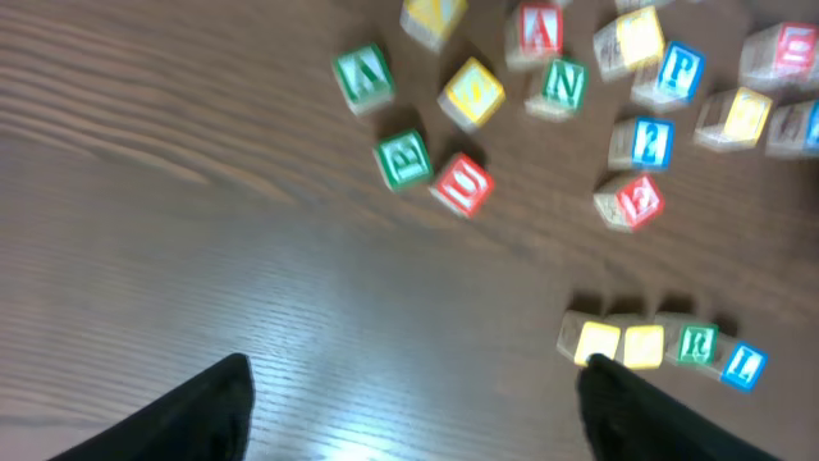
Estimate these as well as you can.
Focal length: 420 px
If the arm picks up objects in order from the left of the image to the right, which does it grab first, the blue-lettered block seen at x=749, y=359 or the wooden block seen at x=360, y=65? The wooden block
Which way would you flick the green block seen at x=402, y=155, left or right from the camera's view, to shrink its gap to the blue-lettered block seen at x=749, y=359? Right
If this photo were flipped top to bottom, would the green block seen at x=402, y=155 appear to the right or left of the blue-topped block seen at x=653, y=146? Left
